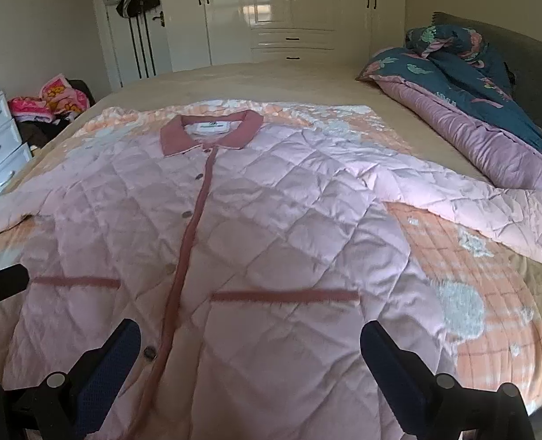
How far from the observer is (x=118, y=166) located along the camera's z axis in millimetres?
467

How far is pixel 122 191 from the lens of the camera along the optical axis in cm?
40.2

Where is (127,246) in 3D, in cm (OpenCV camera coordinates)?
(-17.6, 2.9, 30.0)

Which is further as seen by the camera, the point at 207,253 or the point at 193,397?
the point at 207,253

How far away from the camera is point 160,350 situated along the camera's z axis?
20.2 cm

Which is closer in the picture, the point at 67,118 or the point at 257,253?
the point at 257,253

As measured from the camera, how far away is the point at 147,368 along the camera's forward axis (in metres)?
0.189

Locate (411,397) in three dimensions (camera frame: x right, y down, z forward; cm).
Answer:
(4.3, 5.1, 6.0)

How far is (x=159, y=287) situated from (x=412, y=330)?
9.78 inches

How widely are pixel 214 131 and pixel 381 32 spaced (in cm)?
262.3

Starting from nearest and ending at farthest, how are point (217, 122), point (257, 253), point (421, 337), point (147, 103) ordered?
point (421, 337) → point (257, 253) → point (217, 122) → point (147, 103)

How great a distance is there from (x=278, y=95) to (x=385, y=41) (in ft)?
7.271

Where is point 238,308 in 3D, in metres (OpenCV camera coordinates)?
(-0.029, 0.080, 0.237)

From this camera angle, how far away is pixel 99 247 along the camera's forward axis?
29.7 centimetres

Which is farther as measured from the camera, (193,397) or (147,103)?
(147,103)

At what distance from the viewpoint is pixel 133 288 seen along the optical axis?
9.83 inches

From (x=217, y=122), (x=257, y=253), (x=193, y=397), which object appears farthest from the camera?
(x=217, y=122)

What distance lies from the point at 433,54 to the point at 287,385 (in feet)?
4.620

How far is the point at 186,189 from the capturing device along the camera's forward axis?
40.2 centimetres

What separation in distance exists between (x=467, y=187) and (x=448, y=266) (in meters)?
0.207

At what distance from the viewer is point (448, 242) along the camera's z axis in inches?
13.14

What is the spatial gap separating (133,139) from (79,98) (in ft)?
6.059

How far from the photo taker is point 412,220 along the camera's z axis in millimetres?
371
